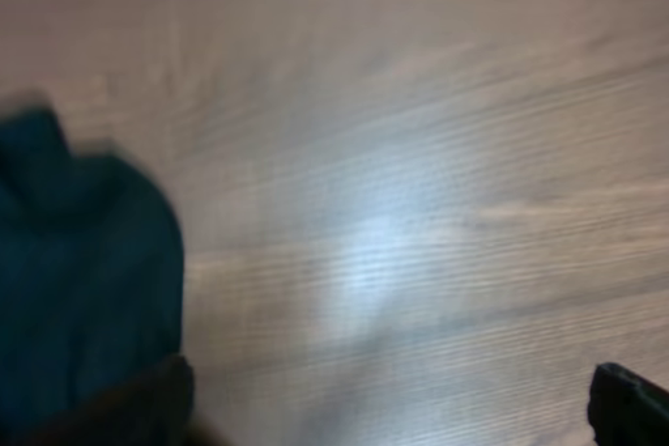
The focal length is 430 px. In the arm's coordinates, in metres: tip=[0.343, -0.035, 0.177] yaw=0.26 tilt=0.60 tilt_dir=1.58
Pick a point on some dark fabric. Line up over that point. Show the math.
Dark fabric: at (80, 245)
Where the gripper would land: (342, 313)
Offset right in the image ≈ -0.154 m
Offset up in the image ≈ 0.040 m
Image right, in the arm's axes = (cos(yaw), sin(yaw)) = (cos(0.26), sin(0.26)) = (0.966, 0.257)
Image up, in the arm's axes = (-sin(yaw), cos(yaw)) = (-0.257, 0.966)
Move = offset right * image right + offset up * image up = -0.154 * (0.966, 0.257) + 0.040 * (-0.257, 0.966) = (-0.159, -0.001) m
Target = tip + move = (0.343, -0.035) + (-0.159, -0.001) = (0.184, -0.036) m
Distance to move = sqrt((-0.159)^2 + (-0.001)^2) = 0.159 m
Lined up before moving (within 0.02 m)? 0.159 >= 0.02, so no
